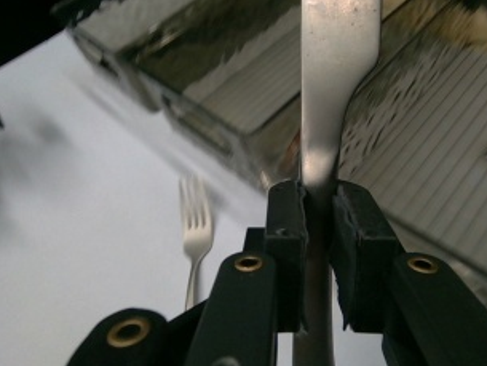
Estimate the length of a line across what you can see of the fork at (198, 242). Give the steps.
Physical span ≈ 2.3 cm
Opposite edges: (183, 243), (211, 242)
Span in pixels = √((211 − 183)² + (243 − 242)²) = 28 px
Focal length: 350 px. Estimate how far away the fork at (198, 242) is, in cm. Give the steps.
Depth = focal length × physical span ÷ span in pixels = 350 × 2.3 ÷ 28 = 28.7 cm
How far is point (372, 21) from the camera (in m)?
0.081
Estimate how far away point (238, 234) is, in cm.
26.3
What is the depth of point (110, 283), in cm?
26.2
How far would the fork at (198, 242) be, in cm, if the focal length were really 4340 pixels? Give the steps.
Depth = focal length × physical span ÷ span in pixels = 4340 × 2.3 ÷ 28 = 356.5 cm
